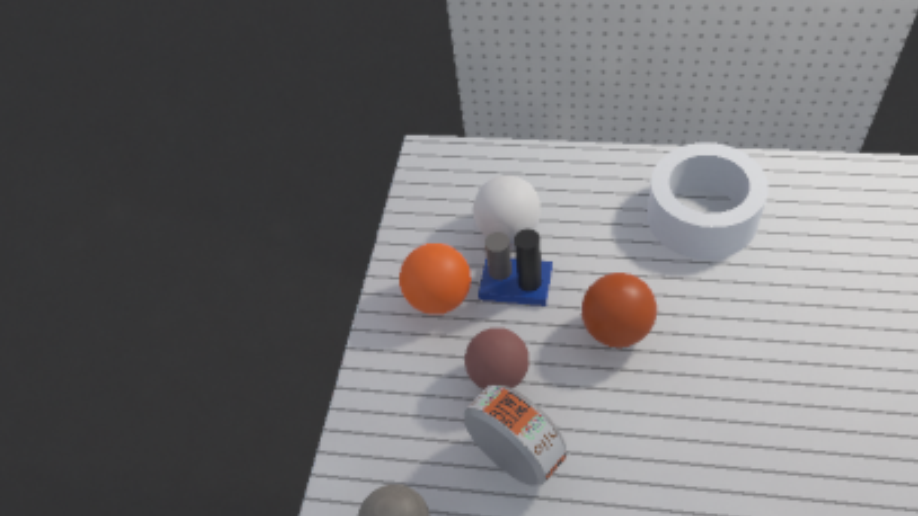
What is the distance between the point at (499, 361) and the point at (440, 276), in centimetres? 10.1
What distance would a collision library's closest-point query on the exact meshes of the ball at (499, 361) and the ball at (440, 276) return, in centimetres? 4.3
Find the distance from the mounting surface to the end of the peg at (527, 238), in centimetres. 6.4
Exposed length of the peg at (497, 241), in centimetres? 4.4
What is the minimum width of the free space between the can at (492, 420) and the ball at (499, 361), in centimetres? 1.4
